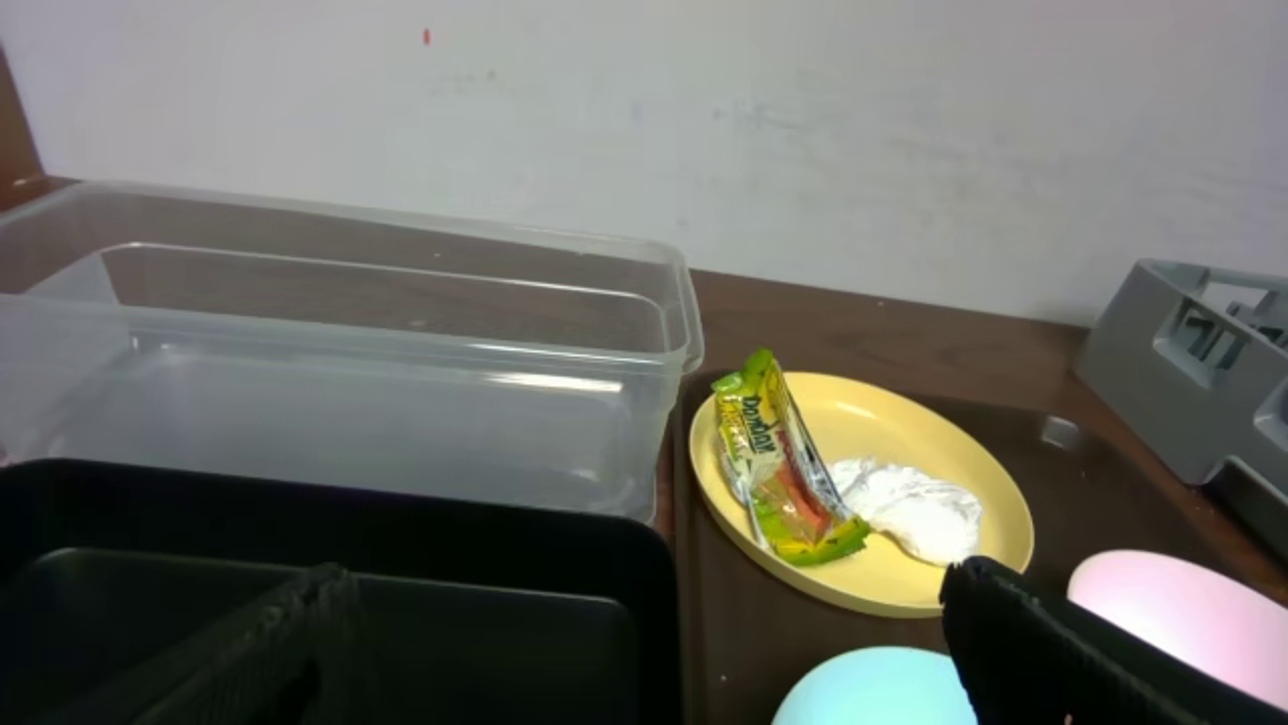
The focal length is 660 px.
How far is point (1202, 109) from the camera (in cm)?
53.1
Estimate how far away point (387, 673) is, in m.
0.243
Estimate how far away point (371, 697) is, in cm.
23.4
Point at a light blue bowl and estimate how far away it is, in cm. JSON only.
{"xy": [878, 683], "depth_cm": 22.9}
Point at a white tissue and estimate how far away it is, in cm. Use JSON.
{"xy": [910, 504], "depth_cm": 33.0}
